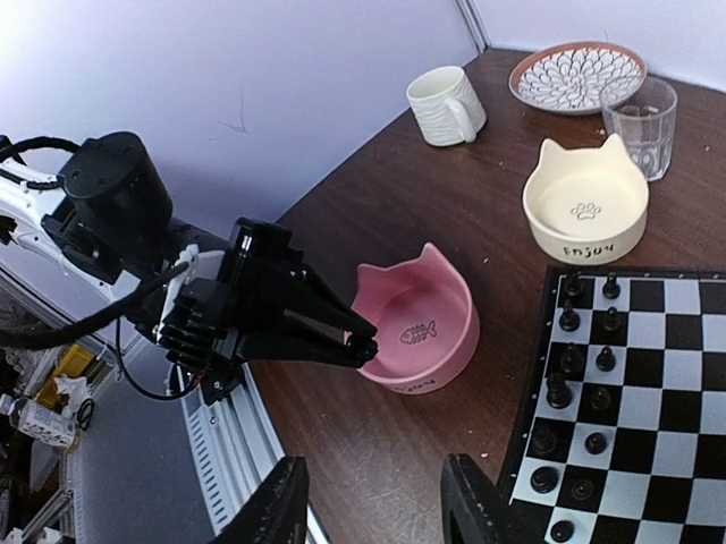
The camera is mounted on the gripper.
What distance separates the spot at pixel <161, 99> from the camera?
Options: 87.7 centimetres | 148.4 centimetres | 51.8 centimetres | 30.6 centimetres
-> 51.8 centimetres
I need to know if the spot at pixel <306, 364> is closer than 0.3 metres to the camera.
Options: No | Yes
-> No
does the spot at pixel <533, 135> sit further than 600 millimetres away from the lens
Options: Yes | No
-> No
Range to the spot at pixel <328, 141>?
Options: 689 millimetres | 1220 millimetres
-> 689 millimetres
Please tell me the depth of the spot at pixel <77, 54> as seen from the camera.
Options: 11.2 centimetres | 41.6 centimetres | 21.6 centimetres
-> 41.6 centimetres
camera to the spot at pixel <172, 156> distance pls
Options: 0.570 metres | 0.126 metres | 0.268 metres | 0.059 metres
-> 0.570 metres
